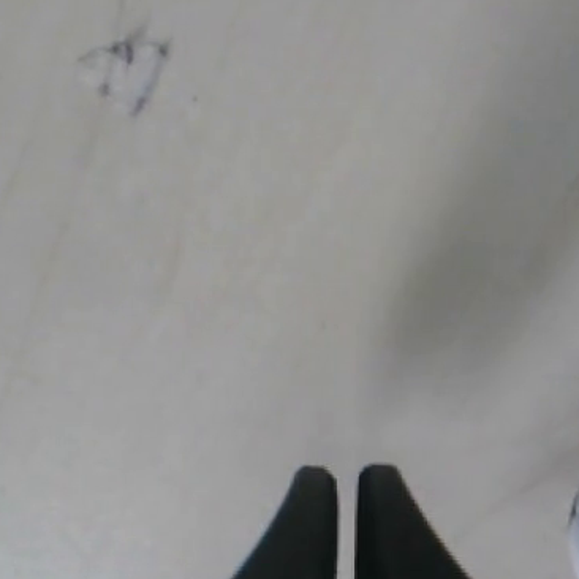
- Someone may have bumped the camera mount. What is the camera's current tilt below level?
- 70°
